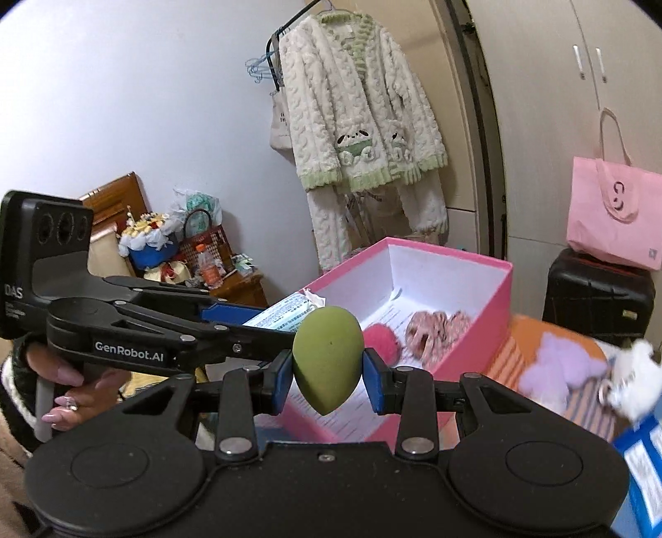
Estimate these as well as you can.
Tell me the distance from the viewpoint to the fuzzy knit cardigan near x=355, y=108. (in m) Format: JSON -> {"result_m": 0.842}
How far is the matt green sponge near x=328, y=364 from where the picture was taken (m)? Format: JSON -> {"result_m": 0.136}
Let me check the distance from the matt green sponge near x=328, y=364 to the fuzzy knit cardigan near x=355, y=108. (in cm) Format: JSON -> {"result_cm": 92.6}
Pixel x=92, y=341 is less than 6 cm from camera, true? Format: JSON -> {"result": false}
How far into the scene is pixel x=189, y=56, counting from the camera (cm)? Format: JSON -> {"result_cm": 102.8}
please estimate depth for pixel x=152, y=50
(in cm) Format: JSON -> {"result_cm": 92.8}
